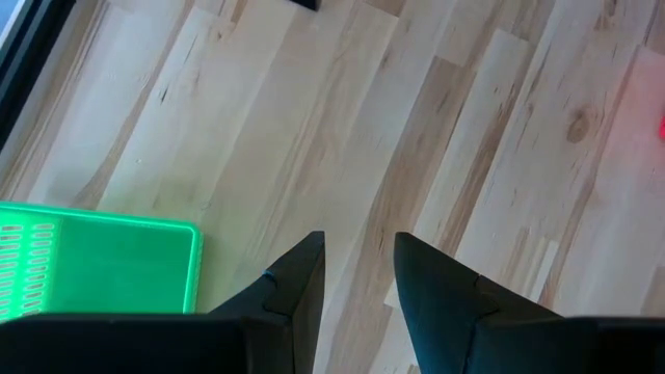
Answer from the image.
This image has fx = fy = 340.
Say whether the arm needs to shift left or right to align with the green basket near (94, 259).
left
Looking down the gripper's axis, how far ahead of the tips is the green basket near (94, 259)?
about 15.6 cm
